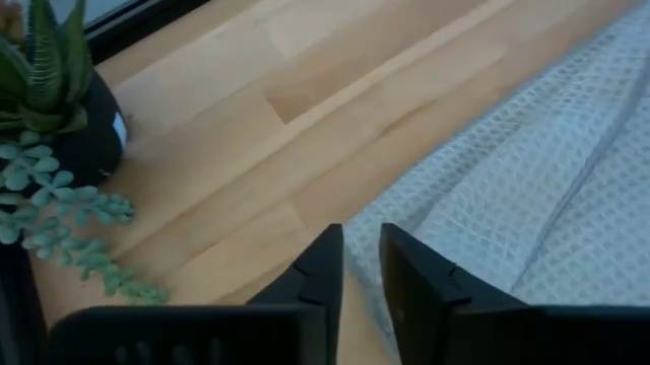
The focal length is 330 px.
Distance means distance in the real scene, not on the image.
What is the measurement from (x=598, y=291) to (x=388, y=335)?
4.16 inches

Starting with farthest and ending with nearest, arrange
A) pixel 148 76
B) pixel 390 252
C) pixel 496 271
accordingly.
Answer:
pixel 148 76 → pixel 496 271 → pixel 390 252

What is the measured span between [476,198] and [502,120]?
0.058 meters

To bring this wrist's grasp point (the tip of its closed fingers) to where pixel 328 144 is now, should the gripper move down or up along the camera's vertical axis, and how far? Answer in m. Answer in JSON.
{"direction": "up", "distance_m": 0.047}

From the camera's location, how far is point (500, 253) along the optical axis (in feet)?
0.543

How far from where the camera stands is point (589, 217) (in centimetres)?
17.2

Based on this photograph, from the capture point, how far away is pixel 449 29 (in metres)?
0.240

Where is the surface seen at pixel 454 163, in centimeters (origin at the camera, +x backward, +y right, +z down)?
(-19.1, 7.4, -1.3)

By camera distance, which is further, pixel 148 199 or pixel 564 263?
pixel 148 199

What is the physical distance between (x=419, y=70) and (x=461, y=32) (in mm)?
45

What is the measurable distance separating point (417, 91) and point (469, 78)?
37mm

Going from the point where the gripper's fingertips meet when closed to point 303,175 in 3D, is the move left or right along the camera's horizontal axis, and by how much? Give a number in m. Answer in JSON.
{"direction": "left", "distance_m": 0.026}

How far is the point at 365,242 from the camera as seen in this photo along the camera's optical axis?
18.6 cm

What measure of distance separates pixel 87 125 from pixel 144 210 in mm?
63

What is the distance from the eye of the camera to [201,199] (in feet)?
0.713

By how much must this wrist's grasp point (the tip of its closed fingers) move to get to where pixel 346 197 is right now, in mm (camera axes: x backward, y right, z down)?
(-96, 2, -12)

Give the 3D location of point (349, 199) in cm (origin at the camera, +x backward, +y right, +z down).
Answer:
(-20.5, 1.4, 0.8)

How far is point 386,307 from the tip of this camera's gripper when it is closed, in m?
0.083

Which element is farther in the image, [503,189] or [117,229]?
[117,229]

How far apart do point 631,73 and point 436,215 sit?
150 mm

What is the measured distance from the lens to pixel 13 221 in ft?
0.581

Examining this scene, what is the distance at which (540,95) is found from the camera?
0.200 m

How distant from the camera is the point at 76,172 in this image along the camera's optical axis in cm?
19.0

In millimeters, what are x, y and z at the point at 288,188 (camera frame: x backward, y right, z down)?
(-213, -25, 2)

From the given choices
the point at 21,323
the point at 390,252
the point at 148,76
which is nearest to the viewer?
the point at 390,252

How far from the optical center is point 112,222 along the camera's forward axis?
0.703ft
